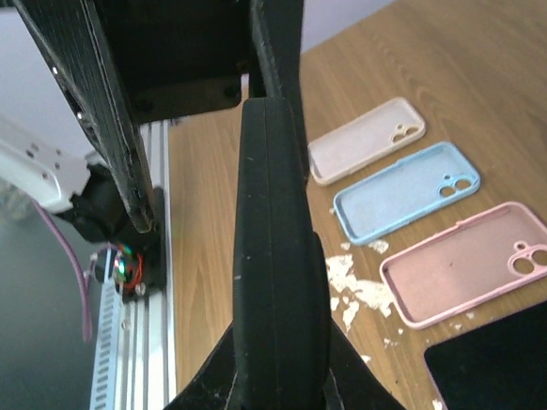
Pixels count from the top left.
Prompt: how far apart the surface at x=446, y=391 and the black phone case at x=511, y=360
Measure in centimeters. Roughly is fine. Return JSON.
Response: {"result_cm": 6}

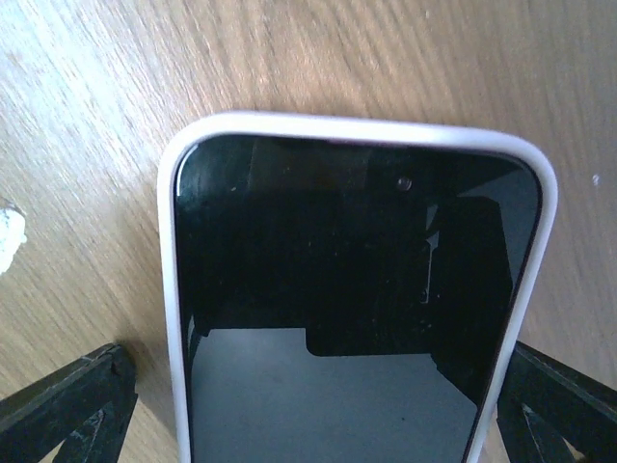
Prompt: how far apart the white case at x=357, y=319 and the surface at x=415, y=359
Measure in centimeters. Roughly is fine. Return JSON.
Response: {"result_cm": 2}

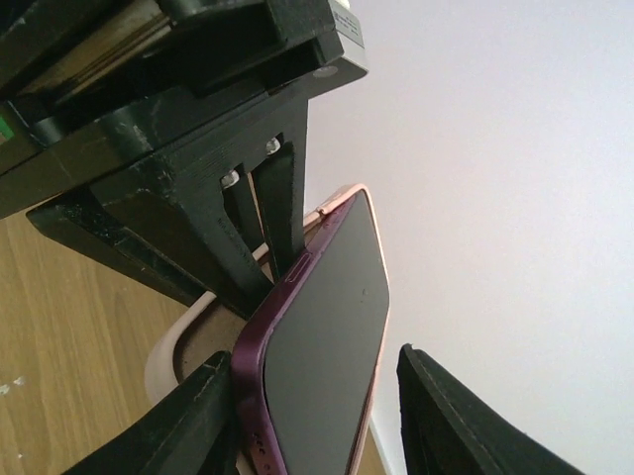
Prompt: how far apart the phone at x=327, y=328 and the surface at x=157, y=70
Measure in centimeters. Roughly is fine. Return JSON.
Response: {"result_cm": 8}

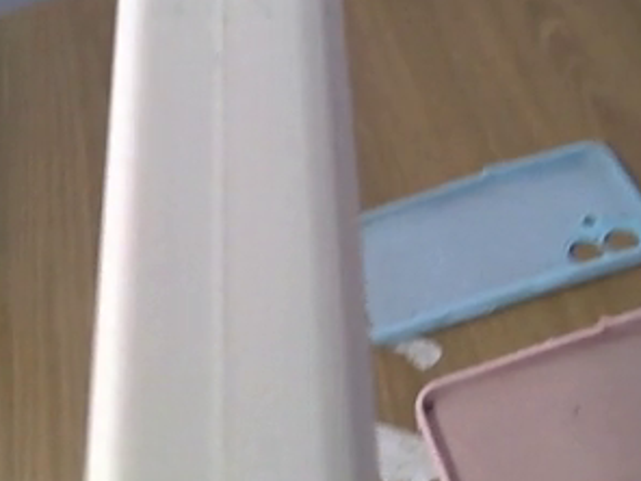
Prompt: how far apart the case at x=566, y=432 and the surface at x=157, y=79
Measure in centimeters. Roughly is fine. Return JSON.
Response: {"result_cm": 34}

